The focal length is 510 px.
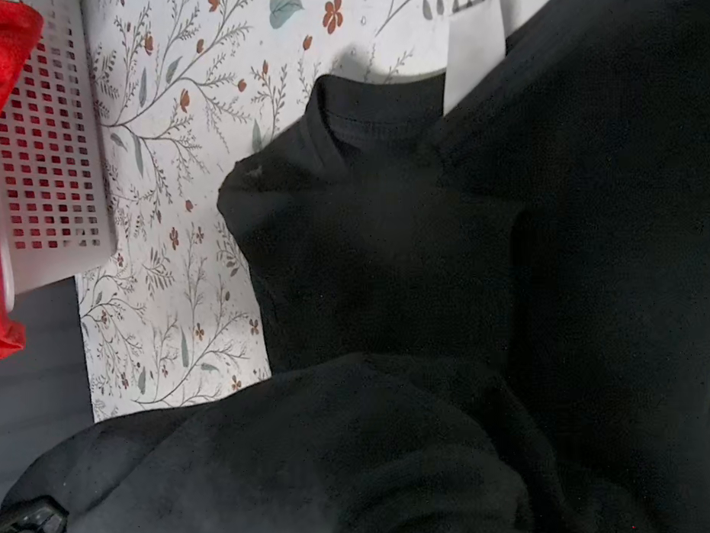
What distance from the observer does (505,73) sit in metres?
0.199

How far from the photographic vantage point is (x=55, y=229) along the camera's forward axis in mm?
478

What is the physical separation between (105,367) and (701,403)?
0.594m

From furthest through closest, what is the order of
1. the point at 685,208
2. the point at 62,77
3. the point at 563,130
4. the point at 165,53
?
the point at 62,77 → the point at 165,53 → the point at 563,130 → the point at 685,208

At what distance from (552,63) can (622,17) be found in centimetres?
2.5

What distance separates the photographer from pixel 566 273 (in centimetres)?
19.1

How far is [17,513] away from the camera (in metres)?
0.205

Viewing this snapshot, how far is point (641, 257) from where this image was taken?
0.173m

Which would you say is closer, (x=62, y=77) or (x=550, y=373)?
(x=550, y=373)

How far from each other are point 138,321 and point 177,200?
0.488 feet

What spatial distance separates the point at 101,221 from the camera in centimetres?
51.7

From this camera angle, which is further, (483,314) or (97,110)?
(97,110)

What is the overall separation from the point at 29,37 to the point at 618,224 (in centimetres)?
45.4

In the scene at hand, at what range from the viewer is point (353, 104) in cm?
26.6

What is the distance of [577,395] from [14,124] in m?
0.490

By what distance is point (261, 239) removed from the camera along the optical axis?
0.303 metres

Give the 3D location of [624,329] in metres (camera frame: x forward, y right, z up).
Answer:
(0.177, 0.094, -0.021)

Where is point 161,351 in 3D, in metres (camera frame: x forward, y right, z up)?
(0.478, -0.182, -0.077)

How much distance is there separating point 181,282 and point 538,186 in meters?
0.325

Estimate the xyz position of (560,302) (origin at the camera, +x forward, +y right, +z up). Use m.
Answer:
(0.193, 0.077, -0.014)

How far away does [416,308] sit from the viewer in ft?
0.779

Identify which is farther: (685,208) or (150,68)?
(150,68)

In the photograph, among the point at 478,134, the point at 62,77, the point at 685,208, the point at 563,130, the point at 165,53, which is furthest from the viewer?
the point at 62,77
